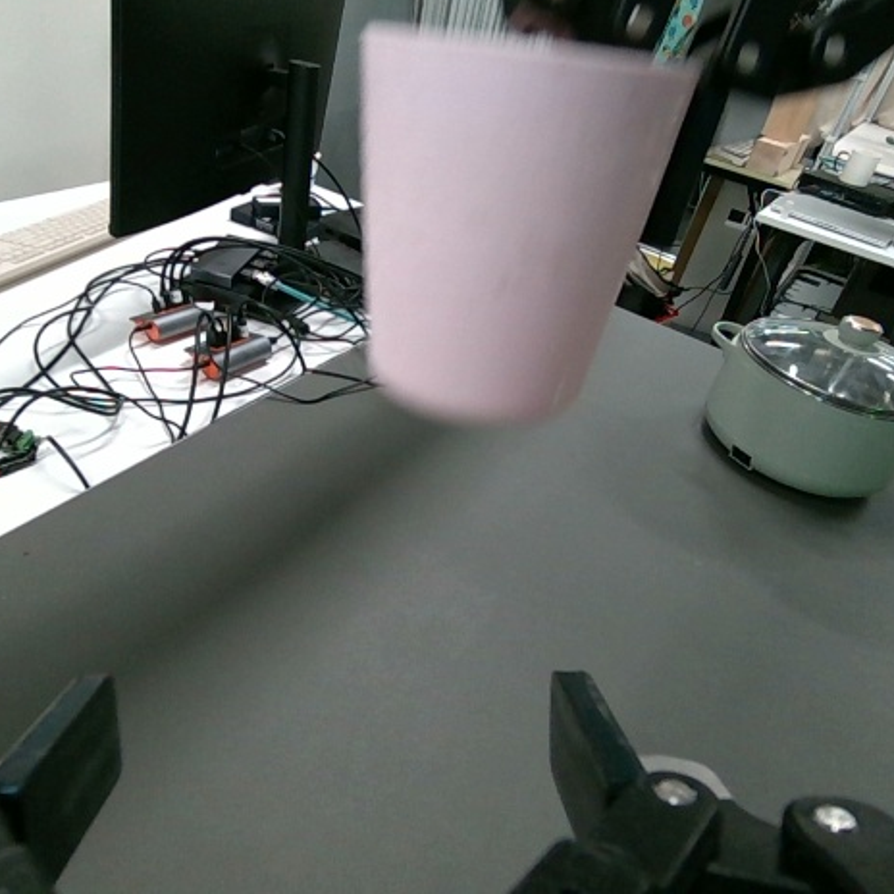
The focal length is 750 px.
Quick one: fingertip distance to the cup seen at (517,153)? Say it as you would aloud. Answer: Fifteen centimetres
